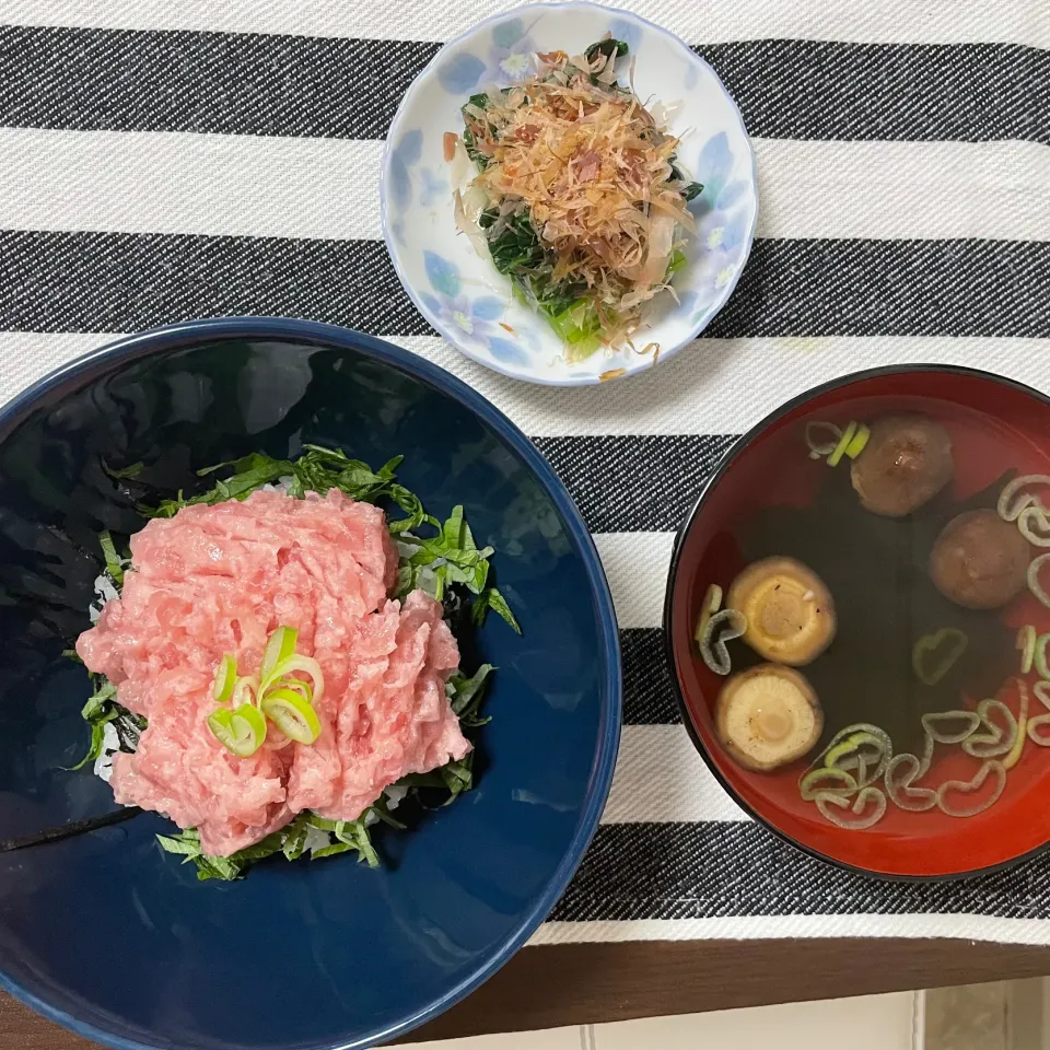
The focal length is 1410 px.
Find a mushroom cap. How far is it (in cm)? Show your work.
Position in the image: (784, 610)
Edges: (748, 566), (819, 654)
Size in the image = √((819 - 748)² + (654 - 566)²) = 113 px
Physical size ≈ 2.8 cm
Depth = focal length × physical size / size in the image = 1410 × 2.8 / 113 = 34.9 cm
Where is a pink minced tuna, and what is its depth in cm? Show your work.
Position in the image: (237, 614)
Edges: (77, 646), (447, 676)
Size in the image = √((447 - 77)² + (676 - 646)²) = 371 px
Physical size ≈ 8.1 cm
Depth = focal length × physical size / size in the image = 1410 × 8.1 / 371 = 30.8 cm
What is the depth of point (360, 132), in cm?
36.5
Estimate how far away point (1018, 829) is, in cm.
34.0
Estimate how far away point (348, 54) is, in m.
0.364
